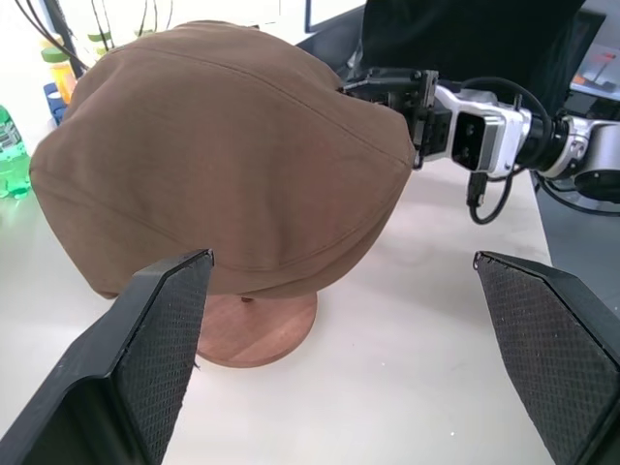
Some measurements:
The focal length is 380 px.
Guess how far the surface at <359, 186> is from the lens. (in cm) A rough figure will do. 22
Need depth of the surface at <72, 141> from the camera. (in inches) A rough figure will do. 8
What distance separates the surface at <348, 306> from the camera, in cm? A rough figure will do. 39
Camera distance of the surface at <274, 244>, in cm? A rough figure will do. 22
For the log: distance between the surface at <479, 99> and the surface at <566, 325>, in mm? 307
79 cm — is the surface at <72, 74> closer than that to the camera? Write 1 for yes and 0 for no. 1
